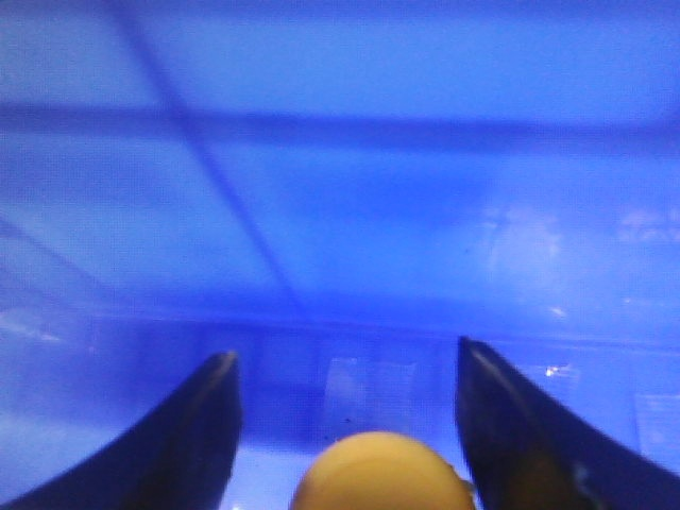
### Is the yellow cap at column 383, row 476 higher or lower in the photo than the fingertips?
lower

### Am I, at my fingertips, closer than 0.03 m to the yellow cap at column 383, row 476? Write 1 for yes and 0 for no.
1

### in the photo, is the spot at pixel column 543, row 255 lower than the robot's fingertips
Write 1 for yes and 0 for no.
0

